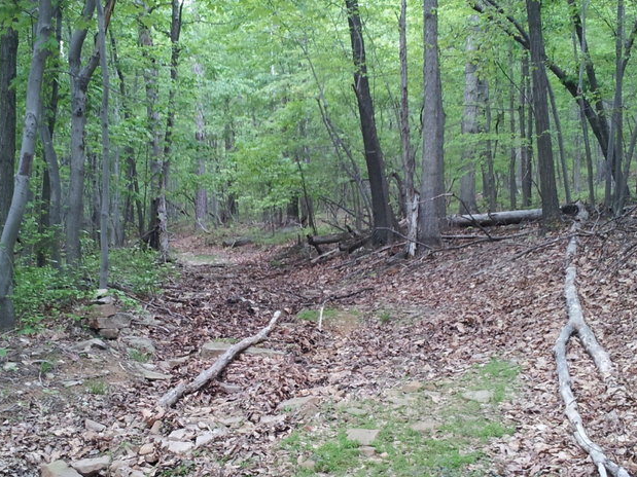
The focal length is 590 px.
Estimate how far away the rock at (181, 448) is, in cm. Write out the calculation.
Opposite edges: (165, 445), (193, 446)
Physical size ≈ 25.4 cm
Size in the image = √((193 − 165)² + (446 − 445)²) = 28 px
Depth = focal length × physical size ÷ size in the image = 590 × 25.4 ÷ 28 = 535.2 cm
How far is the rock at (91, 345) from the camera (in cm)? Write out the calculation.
Opposite edges: (76, 347), (105, 343)
Physical size ≈ 37.1 cm
Size in the image = √((105 − 76)² + (347 − 343)²) = 29 px
Depth = focal length × physical size ÷ size in the image = 590 × 37.1 ÷ 29 = 754.8 cm
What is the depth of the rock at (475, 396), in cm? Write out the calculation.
Opposite edges: (462, 396), (492, 396)
Physical size ≈ 30.9 cm
Size in the image = 492 − 462 = 30 px
Depth = focal length × physical size ÷ size in the image = 590 × 30.9 ÷ 30 = 607.7 cm
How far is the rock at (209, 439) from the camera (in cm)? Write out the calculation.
Opposite edges: (194, 444), (221, 431)
Physical size ≈ 28.3 cm
Size in the image = √((221 − 194)² + (444 − 431)²) = 30 px
Depth = focal length × physical size ÷ size in the image = 590 × 28.3 ÷ 30 = 556.6 cm
